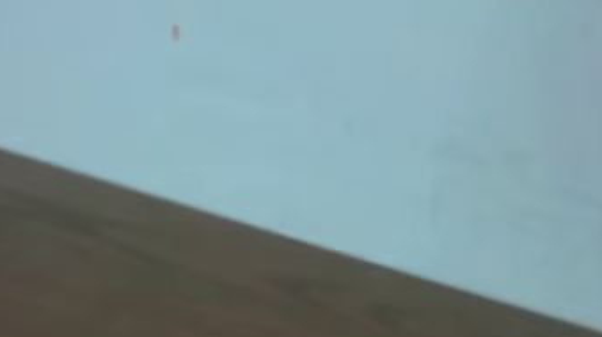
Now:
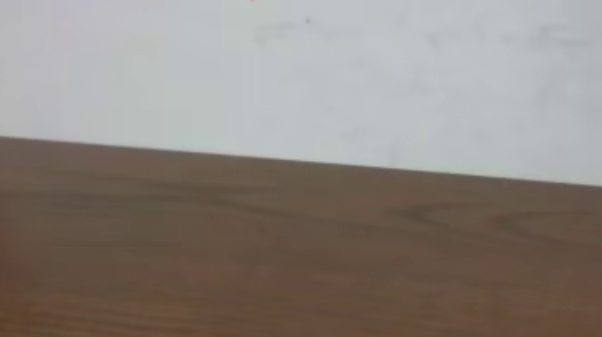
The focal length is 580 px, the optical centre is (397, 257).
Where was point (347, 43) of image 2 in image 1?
[262, 106]
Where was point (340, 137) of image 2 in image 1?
[234, 192]
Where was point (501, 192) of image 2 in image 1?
[381, 281]
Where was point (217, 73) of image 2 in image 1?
[120, 99]
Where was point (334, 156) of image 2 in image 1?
[224, 210]
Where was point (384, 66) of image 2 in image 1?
[294, 136]
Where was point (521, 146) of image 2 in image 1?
[408, 241]
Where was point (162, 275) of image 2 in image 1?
[1, 302]
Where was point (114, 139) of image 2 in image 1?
out of view
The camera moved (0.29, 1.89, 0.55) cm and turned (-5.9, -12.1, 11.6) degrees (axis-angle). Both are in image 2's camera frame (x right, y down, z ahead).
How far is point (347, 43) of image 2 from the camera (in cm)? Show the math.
Match in image 1: (262, 106)
Lens distortion: small
With the camera's turn undone = (262, 106) rotated by (5.9, 12.1, -11.6) degrees = (351, 65)
Disparity in y = 65 - 43 = 22 px
Pixels from centre = 65 - 257 = -192 px
Depth = (focal length · move down - pixels from centre · move ahead) / disparity = (580 · 1.89 - (-192) · 0.55) / 22 = (1096.2 - (-105.6)) / 22 = 1201.8 / 22 = 54.6 cm
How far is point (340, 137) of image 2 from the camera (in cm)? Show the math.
Match in image 1: (234, 192)
Lens distortion: small
With the camera's turn undone = (234, 192) rotated by (5.9, 12.1, -11.6) degrees = (343, 156)
Disparity in y = 156 - 137 = 19 px
Pixels from centre = 156 - 257 = -101 px
Depth = (focal length · move down - pixels from centre · move ahead) / disparity = (580 · 1.89 - (-101) · 0.55) / 19 = (1096.2 - (-55.55)) / 19 = 1151.75 / 19 = 60.6 cm
